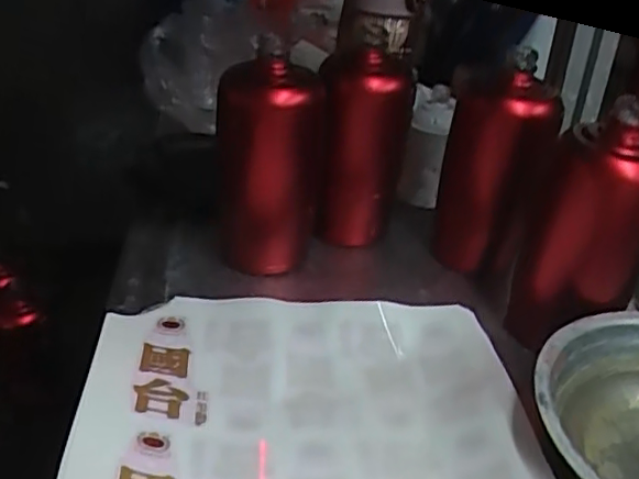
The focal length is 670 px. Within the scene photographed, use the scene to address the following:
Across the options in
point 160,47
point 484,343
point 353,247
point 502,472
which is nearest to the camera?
point 502,472

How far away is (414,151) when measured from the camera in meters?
0.640

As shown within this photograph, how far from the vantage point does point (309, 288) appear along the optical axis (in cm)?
56.3

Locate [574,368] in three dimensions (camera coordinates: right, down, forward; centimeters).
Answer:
(17.2, 8.7, 45.0)

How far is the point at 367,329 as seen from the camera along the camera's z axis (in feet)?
1.590

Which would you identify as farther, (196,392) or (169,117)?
(169,117)

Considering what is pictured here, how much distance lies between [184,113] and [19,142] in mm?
268

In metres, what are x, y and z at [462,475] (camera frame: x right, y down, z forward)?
(0.084, 0.138, 0.391)

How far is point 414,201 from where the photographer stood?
674mm

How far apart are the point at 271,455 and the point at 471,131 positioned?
321mm

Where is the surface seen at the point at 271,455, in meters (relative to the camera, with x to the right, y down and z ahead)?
(-0.029, 0.129, 0.399)

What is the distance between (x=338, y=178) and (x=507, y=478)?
31.4 cm

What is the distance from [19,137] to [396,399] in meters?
0.640

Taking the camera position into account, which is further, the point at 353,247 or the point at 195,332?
the point at 353,247

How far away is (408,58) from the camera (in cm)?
61.3

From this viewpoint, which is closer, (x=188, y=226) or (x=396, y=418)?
(x=396, y=418)

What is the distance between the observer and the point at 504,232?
56.3 cm

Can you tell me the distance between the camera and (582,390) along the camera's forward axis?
0.444m

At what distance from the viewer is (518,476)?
38.1 cm

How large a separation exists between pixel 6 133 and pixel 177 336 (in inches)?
20.57

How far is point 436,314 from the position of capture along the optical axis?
493 millimetres

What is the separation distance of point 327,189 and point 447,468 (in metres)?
0.298

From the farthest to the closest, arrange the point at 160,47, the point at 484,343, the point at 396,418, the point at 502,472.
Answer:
the point at 160,47 → the point at 484,343 → the point at 396,418 → the point at 502,472
